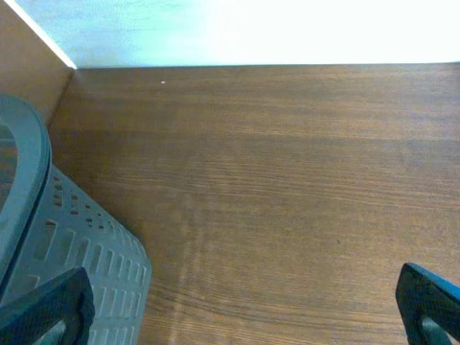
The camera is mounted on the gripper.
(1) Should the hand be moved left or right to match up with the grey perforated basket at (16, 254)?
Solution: Left.
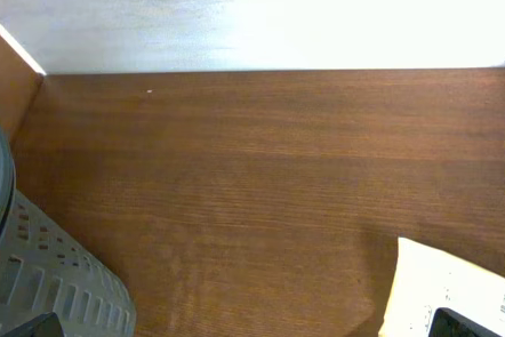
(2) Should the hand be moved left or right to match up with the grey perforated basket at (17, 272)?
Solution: Left.
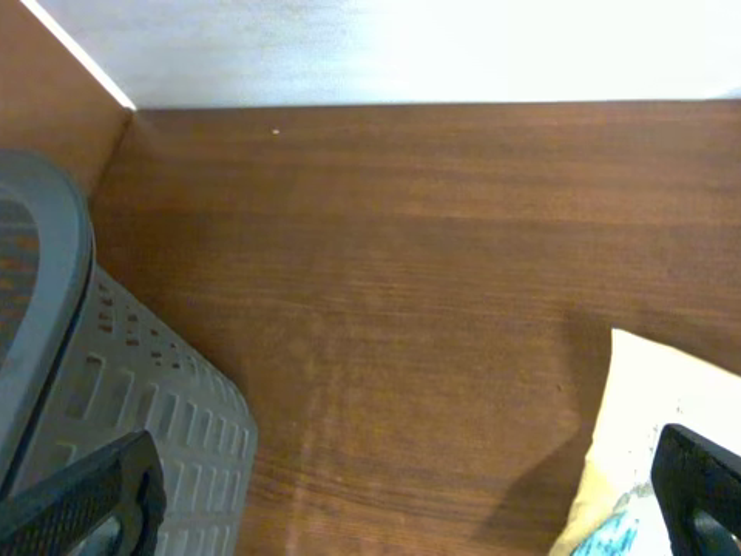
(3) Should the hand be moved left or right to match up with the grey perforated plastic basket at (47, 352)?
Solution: Left.
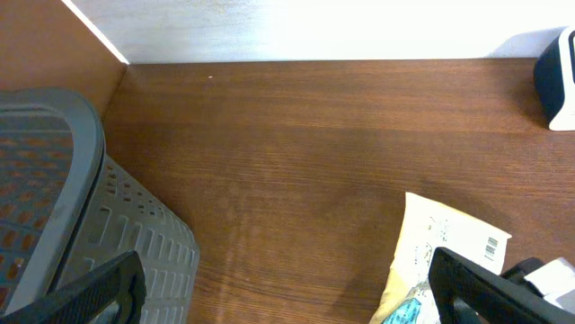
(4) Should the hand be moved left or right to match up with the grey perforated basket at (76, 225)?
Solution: Left.
